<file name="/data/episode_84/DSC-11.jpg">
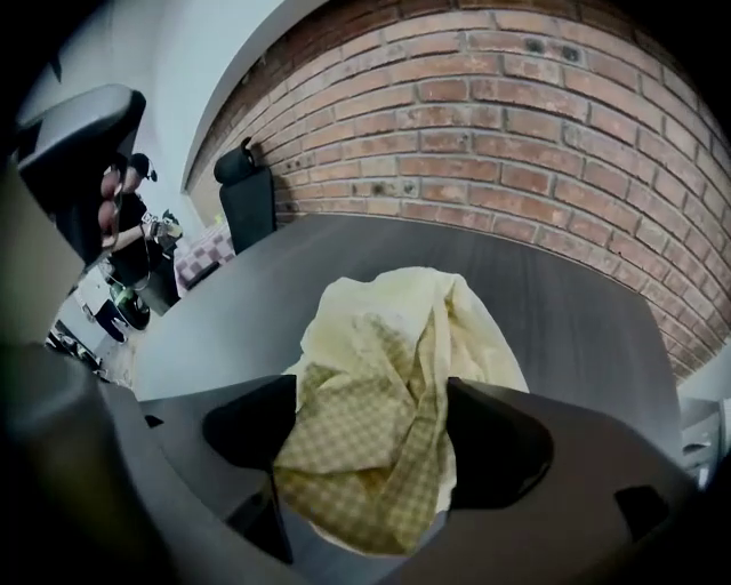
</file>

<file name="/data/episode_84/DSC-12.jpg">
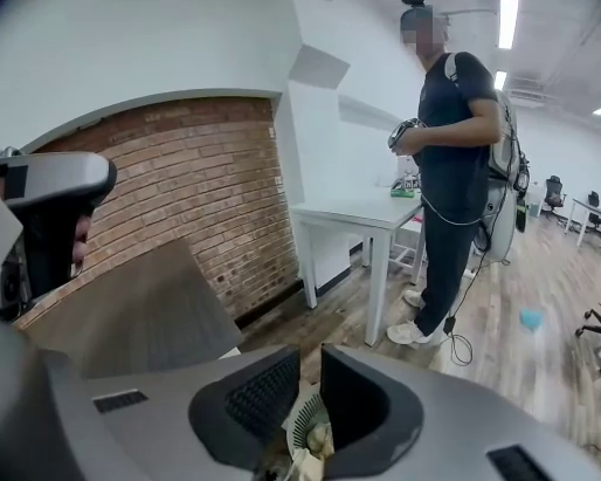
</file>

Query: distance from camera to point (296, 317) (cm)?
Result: 118.0cm
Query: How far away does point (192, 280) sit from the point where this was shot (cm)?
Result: 43.7cm
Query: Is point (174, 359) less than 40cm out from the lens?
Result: Yes
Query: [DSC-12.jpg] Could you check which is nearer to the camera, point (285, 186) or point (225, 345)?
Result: Point (225, 345)
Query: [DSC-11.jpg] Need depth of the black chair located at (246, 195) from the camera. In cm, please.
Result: 63.8cm
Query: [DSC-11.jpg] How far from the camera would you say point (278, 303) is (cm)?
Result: 29.4cm
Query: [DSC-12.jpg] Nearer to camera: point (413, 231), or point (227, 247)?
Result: Point (227, 247)
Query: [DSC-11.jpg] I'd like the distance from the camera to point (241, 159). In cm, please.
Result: 50.6cm
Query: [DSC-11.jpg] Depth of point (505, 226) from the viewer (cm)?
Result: 32.4cm
